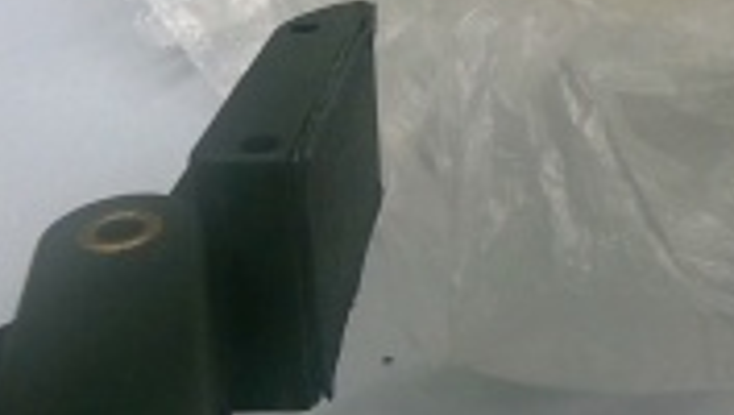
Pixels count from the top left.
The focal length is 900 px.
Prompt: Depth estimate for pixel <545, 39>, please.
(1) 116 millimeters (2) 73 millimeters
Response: (1)

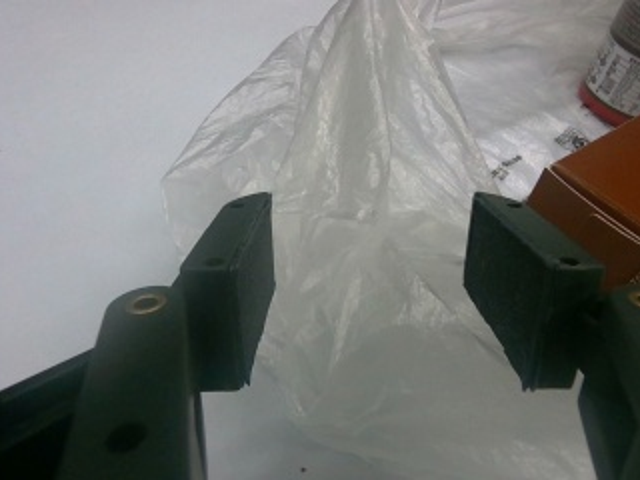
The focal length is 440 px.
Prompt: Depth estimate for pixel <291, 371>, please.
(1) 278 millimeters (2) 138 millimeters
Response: (2)

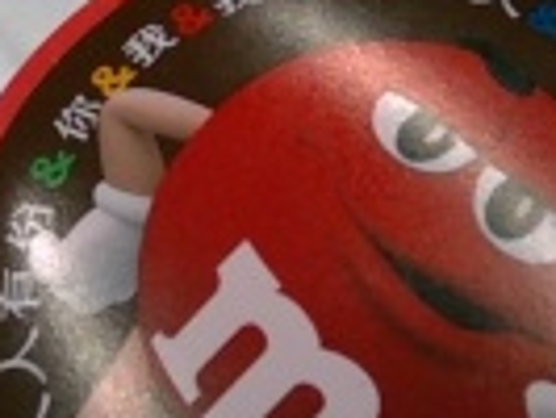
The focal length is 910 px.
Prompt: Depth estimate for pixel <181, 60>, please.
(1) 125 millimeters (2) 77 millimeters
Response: (2)

